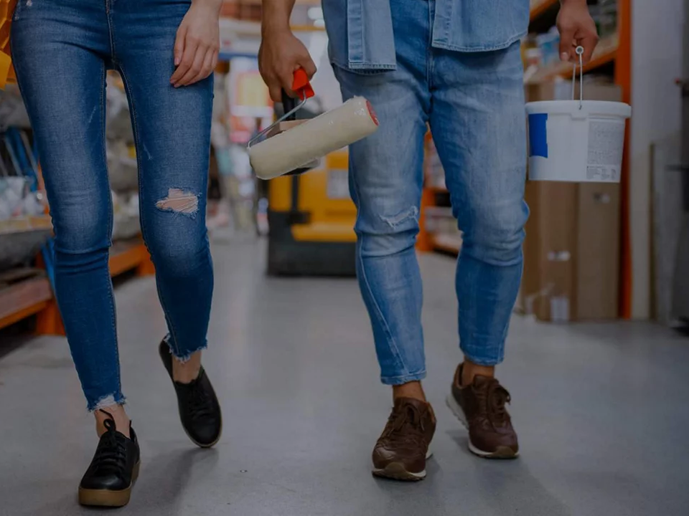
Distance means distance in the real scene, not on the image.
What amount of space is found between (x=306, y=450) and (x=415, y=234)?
447 mm

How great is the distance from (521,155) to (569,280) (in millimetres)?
1907

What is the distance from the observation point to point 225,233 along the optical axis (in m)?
10.2

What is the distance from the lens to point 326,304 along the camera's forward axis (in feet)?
11.9

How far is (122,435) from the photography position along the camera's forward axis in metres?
1.29

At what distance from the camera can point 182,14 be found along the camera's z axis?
1.23 metres

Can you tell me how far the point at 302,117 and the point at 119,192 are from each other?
123 centimetres

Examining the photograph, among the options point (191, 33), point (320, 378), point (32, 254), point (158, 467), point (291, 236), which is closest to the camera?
point (191, 33)

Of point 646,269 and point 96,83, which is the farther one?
point 646,269

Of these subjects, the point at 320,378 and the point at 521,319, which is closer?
the point at 320,378

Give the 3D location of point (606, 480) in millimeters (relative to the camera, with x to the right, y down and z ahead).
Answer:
(435, 370, 1386)

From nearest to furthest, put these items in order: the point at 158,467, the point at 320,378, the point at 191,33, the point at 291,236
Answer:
the point at 191,33 → the point at 158,467 → the point at 320,378 → the point at 291,236

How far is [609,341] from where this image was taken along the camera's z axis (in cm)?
276

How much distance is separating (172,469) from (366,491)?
34cm

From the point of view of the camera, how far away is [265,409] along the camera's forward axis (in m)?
1.81

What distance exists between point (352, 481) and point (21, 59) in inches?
33.1

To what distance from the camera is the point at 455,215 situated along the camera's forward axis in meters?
1.49

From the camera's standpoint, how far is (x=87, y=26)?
3.93 feet

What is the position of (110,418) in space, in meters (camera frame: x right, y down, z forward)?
(-0.37, 0.26, 1.29)

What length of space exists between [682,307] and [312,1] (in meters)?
3.92

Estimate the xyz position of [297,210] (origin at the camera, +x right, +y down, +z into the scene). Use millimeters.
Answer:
(-273, -277, 4774)

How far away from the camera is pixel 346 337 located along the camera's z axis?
2764 millimetres
